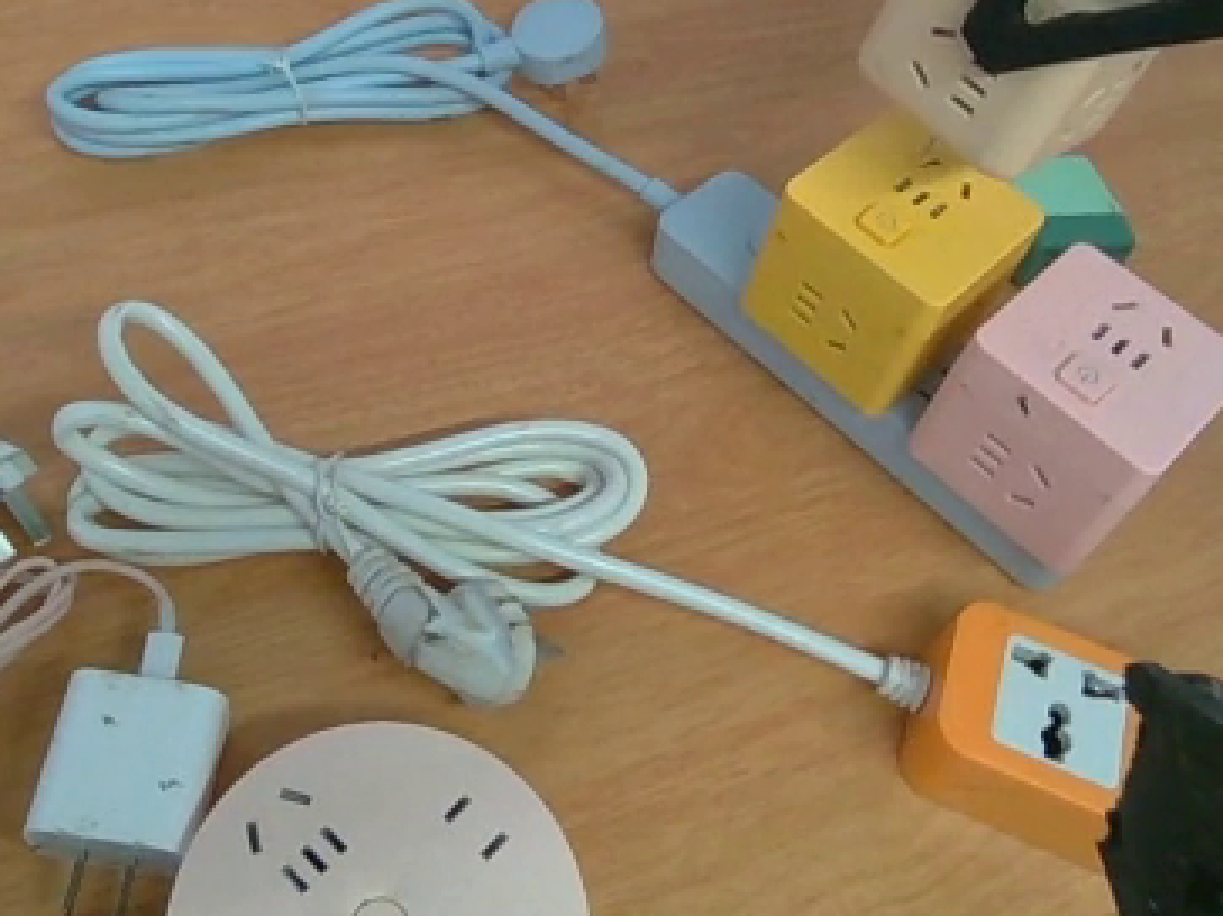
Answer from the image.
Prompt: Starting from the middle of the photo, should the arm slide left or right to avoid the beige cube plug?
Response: left

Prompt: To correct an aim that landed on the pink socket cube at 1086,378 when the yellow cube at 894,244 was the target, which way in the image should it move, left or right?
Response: left

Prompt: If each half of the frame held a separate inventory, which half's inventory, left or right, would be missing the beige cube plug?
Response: left

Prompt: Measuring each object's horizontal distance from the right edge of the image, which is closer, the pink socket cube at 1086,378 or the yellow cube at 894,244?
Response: the pink socket cube

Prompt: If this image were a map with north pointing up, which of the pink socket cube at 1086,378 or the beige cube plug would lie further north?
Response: the beige cube plug

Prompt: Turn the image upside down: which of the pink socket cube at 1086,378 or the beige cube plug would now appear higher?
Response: the pink socket cube

